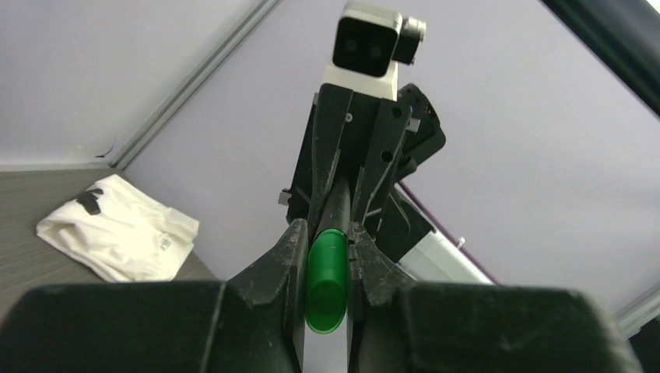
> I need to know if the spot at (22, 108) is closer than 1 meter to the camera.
Yes.
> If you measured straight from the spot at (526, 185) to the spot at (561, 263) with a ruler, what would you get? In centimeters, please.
Approximately 18.8 centimeters.
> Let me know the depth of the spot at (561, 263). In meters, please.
Approximately 0.719 meters.
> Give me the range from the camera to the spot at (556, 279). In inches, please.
Approximately 28.5 inches.
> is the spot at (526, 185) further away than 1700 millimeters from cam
No.
